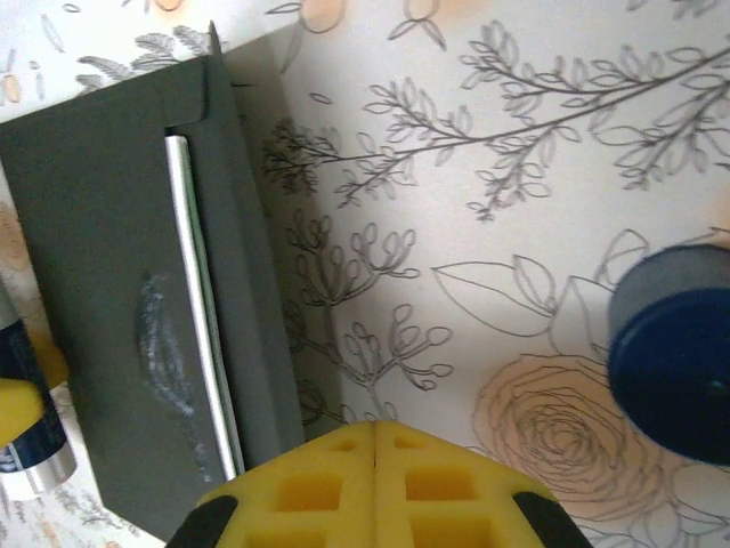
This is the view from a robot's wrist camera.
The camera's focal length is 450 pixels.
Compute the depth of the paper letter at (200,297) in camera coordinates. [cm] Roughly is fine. Depth: 13 cm.
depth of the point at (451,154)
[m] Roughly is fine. About 0.09 m from the camera.
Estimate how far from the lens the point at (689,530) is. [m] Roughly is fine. Depth: 0.08 m.
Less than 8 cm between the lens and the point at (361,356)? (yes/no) No.
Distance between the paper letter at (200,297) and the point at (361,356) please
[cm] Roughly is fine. approx 5 cm
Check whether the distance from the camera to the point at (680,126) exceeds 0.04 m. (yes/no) Yes.
